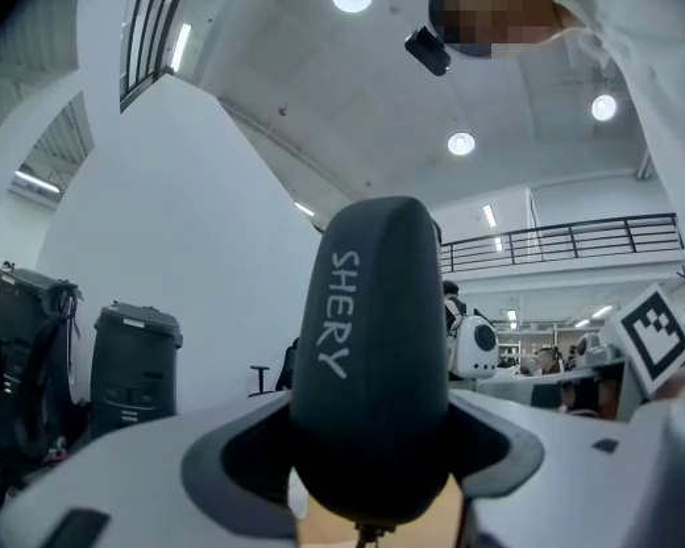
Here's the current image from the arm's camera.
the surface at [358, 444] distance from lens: 8 cm
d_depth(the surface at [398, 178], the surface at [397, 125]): 154 cm
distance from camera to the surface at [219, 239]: 192 cm
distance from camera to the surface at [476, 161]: 417 cm
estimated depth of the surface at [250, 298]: 207 cm
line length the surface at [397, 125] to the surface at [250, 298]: 483 cm
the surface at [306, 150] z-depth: 538 cm
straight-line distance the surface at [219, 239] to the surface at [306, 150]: 470 cm
